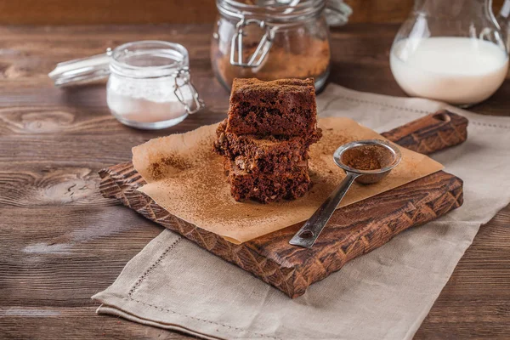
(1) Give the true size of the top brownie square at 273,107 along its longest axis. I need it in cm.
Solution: My estimate is 6.4 cm.
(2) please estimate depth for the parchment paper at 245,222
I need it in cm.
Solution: 73.6 cm from the camera.
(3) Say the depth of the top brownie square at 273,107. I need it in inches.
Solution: About 29.6 in from the camera.
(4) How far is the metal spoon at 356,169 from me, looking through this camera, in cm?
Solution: I'd estimate 76.8 cm.
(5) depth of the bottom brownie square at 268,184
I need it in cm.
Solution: Roughly 75.8 cm.
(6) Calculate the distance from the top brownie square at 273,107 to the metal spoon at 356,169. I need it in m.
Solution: Around 0.079 m, point to point.
